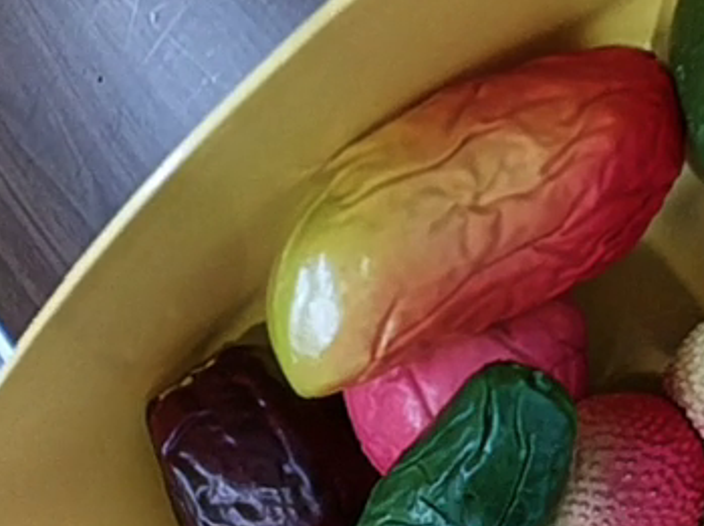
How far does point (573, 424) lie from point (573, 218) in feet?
0.13

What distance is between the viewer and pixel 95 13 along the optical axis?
0.739ft

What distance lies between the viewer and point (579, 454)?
131 mm

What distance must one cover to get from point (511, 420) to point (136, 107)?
175mm

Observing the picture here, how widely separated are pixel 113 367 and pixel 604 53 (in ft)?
0.45

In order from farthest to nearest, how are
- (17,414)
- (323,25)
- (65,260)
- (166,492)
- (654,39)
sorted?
(65,260) → (166,492) → (654,39) → (17,414) → (323,25)

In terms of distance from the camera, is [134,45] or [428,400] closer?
[428,400]

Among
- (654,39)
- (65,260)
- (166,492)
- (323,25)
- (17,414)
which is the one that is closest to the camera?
(323,25)

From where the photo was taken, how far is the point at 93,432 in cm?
17.5

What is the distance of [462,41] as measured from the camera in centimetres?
11.4

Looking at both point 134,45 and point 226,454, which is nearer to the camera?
point 226,454

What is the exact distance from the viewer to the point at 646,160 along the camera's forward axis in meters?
0.13

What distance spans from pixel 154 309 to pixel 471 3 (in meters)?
0.09

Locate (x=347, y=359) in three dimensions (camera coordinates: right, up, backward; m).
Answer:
(-0.001, -0.017, -0.124)

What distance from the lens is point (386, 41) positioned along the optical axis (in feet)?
0.31

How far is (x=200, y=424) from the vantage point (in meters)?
0.18

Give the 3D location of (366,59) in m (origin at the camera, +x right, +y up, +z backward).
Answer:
(0.002, 0.029, -0.095)

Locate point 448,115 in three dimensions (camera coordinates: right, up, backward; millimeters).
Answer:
(18, 27, -125)

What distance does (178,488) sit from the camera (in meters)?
0.17

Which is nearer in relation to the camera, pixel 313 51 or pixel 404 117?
pixel 313 51

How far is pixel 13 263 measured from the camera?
270 mm

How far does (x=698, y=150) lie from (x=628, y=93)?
0.070 feet

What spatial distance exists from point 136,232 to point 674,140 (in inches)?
4.44
